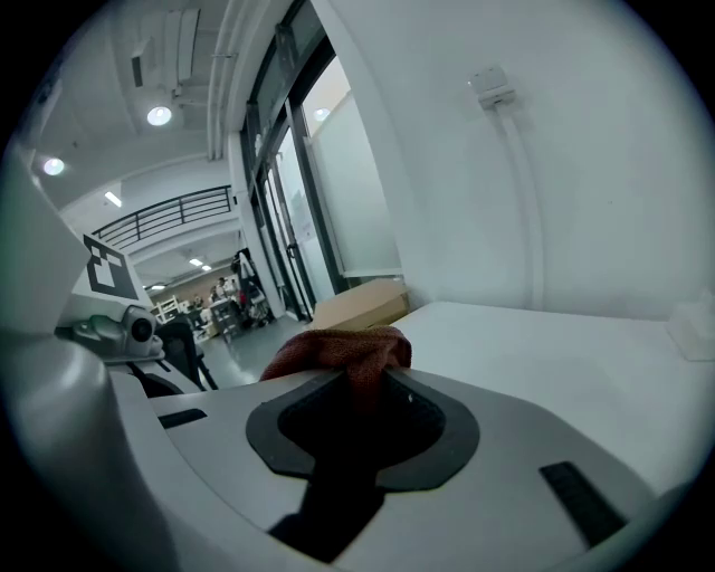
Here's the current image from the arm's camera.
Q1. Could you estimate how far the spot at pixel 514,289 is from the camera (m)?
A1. Roughly 0.318 metres.

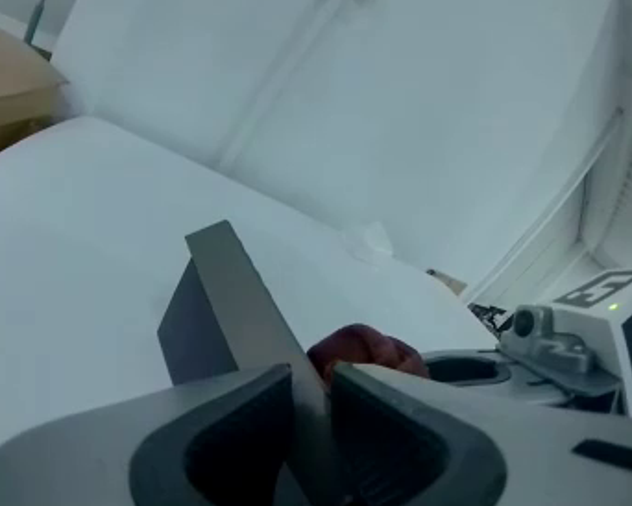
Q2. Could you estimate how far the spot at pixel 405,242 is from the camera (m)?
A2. Roughly 1.024 metres.

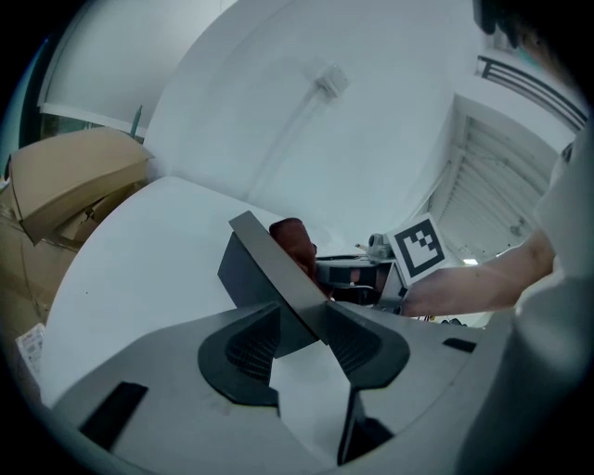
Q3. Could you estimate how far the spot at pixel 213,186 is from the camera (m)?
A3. Roughly 0.389 metres.

